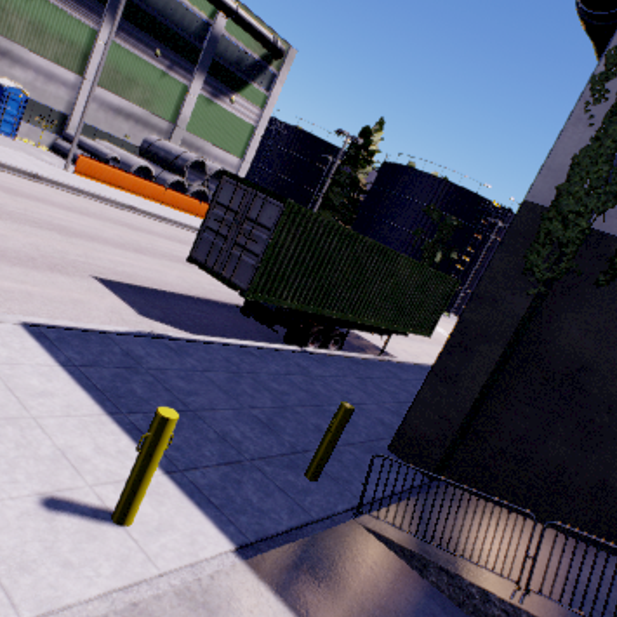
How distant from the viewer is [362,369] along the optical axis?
15.8 meters

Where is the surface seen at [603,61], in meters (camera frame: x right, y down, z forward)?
(4.53, -3.78, 9.18)

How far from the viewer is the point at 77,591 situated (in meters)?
4.01

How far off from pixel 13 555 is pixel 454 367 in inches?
297

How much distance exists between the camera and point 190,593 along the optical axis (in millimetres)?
4596

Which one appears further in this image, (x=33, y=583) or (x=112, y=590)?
(x=112, y=590)

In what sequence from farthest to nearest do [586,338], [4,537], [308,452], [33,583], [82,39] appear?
[82,39], [586,338], [308,452], [4,537], [33,583]

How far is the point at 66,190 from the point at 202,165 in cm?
1621

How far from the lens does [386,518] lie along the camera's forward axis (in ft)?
24.8

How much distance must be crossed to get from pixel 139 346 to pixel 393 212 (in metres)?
54.8

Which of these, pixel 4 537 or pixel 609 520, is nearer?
pixel 4 537

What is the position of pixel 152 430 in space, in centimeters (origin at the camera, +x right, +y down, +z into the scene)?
(-140, 109, 479)

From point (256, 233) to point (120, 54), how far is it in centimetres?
3129

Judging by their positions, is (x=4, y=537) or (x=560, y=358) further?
(x=560, y=358)

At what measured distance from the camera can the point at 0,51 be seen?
32.2 meters

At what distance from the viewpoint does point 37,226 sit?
15602 millimetres

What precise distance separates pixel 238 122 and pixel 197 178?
10568 millimetres

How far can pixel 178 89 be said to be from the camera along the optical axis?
42.0 meters

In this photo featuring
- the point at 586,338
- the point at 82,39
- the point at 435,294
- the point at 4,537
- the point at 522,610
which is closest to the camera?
the point at 4,537

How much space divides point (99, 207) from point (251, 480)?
2012 cm

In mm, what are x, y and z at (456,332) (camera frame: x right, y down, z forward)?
(2543, 456, 9876)

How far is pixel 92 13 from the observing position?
116 ft

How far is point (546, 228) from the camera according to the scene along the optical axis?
911cm
